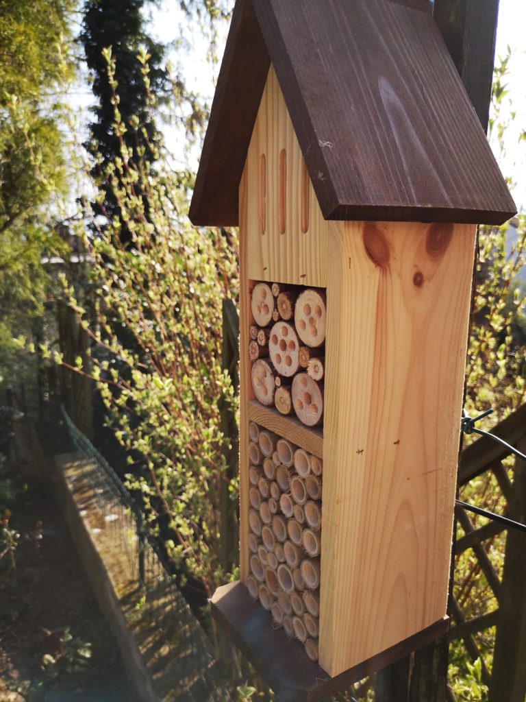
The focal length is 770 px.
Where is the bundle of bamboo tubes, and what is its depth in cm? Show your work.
Position in the image: (286, 533)
Opposite edges: (273, 432), (314, 660)
Span in pixels = √((314 - 273)² + (660 - 432)²) = 232 px
Physical span ≈ 15.9 cm
Distance = focal length × physical span / span in pixels = 770 × 15.9 / 232 = 52.8 cm
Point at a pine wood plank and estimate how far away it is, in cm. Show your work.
Position in the image: (390, 430)
Opposite edges: (372, 654), (407, 226)
Span in pixels = √((407 - 372)² + (654 - 226)²) = 429 px
Physical span ≈ 26.4 cm
Distance = focal length × physical span / span in pixels = 770 × 26.4 / 429 = 47.4 cm
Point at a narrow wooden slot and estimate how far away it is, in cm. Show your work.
Position in the image: (283, 192)
Opposite edges: (282, 233), (283, 149)
Span in pixels = √((283 - 282)² + (233 - 149)²) = 84 px
Physical span ≈ 5.3 cm
Distance = focal length × physical span / span in pixels = 770 × 5.3 / 84 = 48.6 cm
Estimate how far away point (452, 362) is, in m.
0.48
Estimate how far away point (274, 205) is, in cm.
49.4
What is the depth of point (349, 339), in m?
0.44
